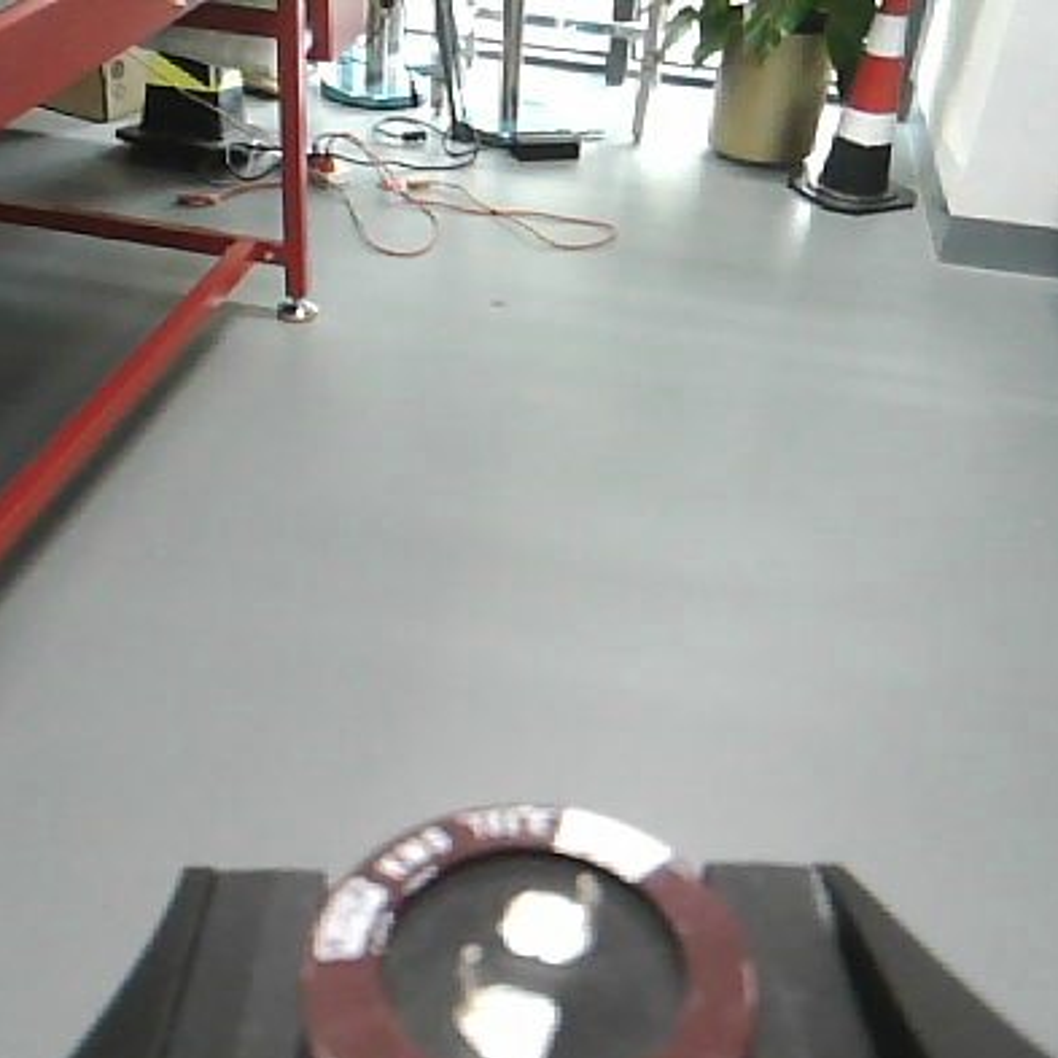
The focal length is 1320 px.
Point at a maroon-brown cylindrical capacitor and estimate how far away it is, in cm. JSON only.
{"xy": [531, 989], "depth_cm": 9.5}
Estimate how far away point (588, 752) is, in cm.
173.9
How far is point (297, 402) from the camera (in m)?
2.42
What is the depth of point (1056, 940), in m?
1.54
